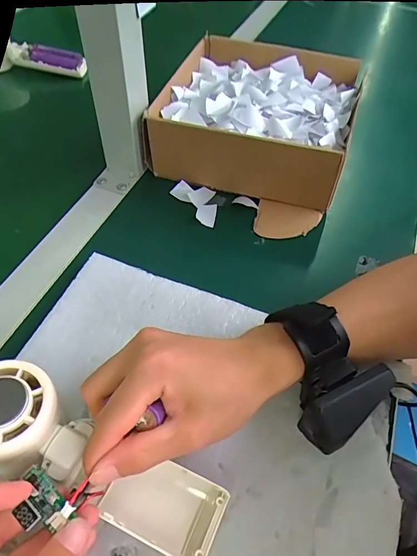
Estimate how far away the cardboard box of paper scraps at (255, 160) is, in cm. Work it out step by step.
Endpoints: (143, 115), (347, 152)
Real size ≈ 23.8 cm
Size in the image = √((347 − 143)² + (152 − 115)²) = 207 px
Focal length ≈ 410 px
Depth = focal length × real size / size in the image = 410 × 23.8 / 207 = 47.1 cm
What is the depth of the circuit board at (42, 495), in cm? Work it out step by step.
Endpoints: (33, 465), (33, 528)
Real size ≈ 3.3 cm
Size in the image = 528 − 465 = 63 px
Depth = focal length × real size / size in the image = 410 × 3.3 / 63 = 21.5 cm
